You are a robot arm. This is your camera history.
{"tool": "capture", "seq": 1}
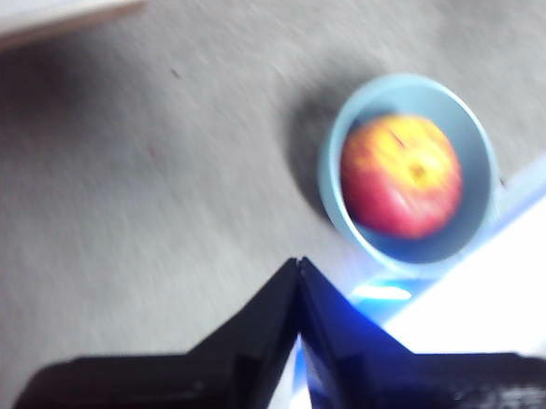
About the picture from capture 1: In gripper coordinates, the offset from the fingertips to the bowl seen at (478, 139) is 0.119 m to the right, 0.000 m up and 0.171 m forward.
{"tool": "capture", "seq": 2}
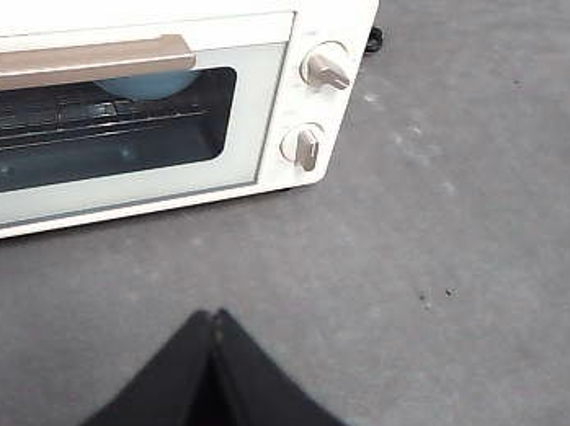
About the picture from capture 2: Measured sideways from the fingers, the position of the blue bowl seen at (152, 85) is 0.040 m to the left.
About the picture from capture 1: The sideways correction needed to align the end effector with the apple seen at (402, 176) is 0.058 m to the right.
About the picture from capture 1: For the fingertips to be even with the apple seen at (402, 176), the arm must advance 0.120 m.
